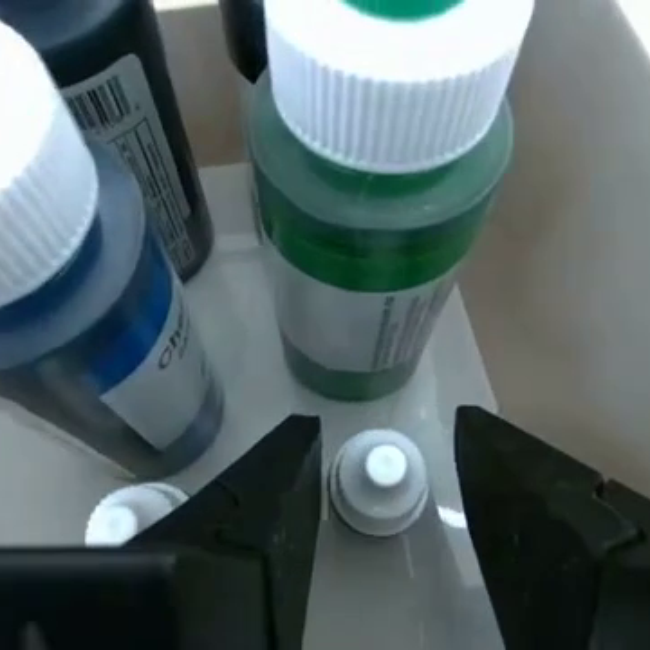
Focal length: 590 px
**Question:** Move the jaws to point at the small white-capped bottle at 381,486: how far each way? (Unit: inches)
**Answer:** left by 0.1 inches; down by 0.4 inches

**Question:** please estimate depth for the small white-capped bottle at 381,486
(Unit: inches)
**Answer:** 4.2 inches

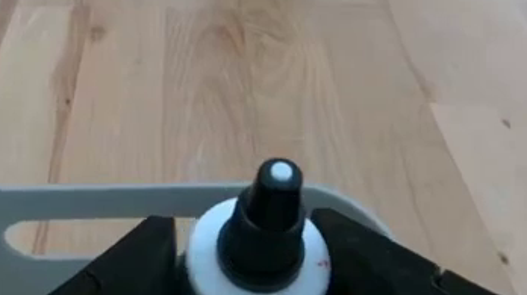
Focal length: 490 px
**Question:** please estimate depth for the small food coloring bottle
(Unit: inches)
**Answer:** 3.3 inches

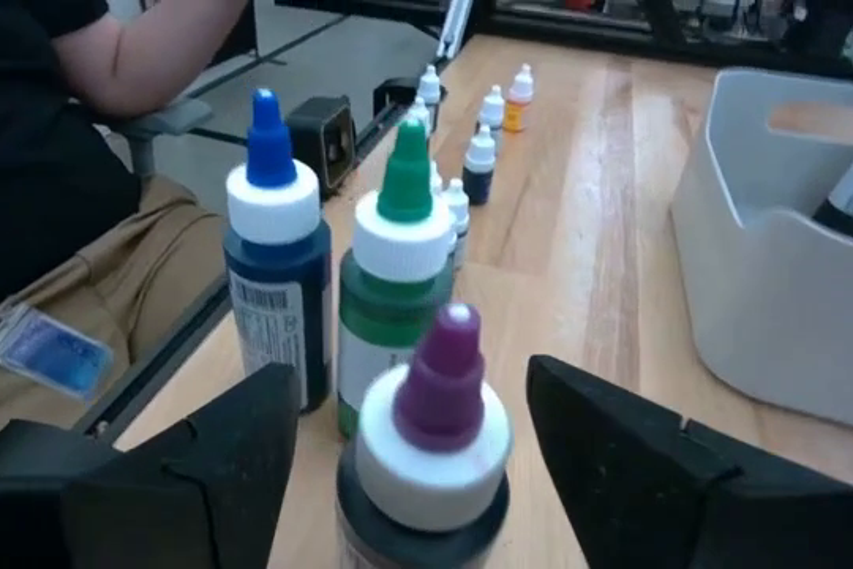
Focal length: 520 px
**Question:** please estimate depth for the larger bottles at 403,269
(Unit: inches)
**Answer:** 5.5 inches

